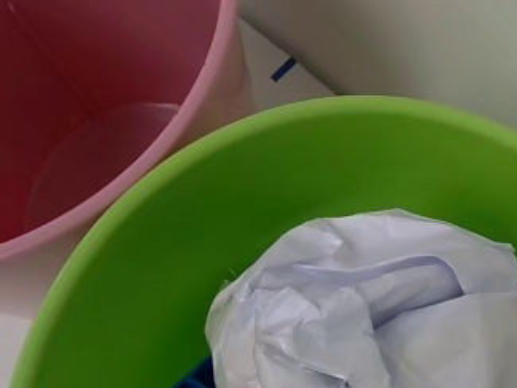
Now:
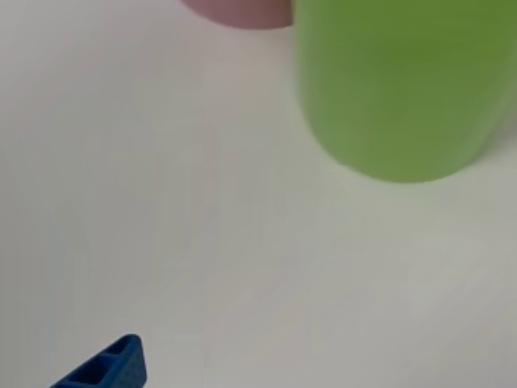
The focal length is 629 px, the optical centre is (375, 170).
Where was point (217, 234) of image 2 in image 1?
out of view
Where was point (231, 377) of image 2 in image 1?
out of view
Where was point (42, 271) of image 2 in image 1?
out of view
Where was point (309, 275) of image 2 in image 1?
out of view
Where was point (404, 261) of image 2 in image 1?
out of view
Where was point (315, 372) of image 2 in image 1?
out of view
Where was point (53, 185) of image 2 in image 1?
out of view
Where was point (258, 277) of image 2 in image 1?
out of view
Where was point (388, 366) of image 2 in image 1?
out of view
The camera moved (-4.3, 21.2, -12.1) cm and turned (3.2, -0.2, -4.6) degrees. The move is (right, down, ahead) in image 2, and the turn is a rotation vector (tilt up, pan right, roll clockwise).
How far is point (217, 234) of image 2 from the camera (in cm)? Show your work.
In image 1: out of view, so can't triangulate
Depth: about 40.6 cm
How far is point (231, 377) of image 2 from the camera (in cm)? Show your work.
In image 1: out of view, so can't triangulate
Depth: about 37.2 cm
